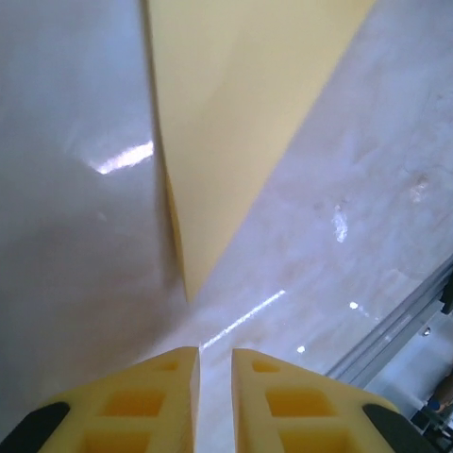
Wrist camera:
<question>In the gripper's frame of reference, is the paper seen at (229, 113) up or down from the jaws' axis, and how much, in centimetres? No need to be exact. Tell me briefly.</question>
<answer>Move 6 cm up.</answer>
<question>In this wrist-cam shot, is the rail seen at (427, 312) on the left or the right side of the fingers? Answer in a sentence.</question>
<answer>In the photo, the rail seen at (427, 312) is found to the right of the gripper.</answer>
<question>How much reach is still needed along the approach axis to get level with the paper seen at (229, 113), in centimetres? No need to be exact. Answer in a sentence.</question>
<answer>For the fingertips to be even with the paper seen at (229, 113), the arm must advance 1 cm.</answer>
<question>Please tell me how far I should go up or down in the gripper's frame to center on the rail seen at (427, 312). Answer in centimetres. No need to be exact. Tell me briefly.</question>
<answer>It's 13 cm down.</answer>
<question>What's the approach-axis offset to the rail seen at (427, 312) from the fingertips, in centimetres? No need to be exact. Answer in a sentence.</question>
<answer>Along the tool axis, the rail seen at (427, 312) sits beyond the tool tip by 19 cm.</answer>
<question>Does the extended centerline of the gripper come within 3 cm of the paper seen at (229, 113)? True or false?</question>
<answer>false</answer>
